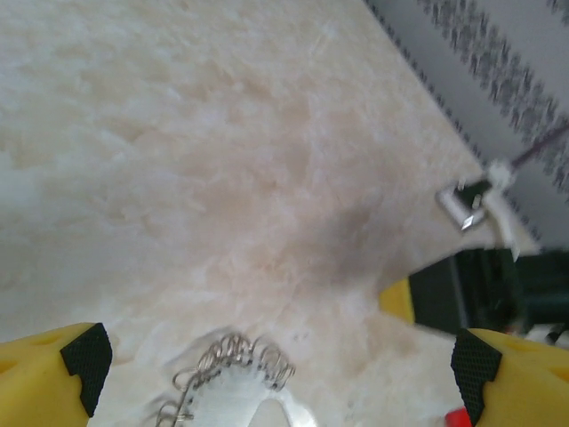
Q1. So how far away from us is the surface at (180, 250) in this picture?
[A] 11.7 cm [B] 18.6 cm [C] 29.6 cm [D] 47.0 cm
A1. [C] 29.6 cm

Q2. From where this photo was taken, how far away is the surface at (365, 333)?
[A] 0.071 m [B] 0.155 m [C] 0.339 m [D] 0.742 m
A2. [C] 0.339 m

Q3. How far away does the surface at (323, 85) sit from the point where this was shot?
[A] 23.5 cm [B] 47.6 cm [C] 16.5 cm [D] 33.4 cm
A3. [B] 47.6 cm

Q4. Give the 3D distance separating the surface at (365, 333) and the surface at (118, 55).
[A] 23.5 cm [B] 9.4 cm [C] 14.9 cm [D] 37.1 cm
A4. [D] 37.1 cm

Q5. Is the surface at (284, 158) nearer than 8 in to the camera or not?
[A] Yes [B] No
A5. [B] No

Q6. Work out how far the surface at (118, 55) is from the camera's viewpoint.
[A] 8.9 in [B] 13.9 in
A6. [B] 13.9 in

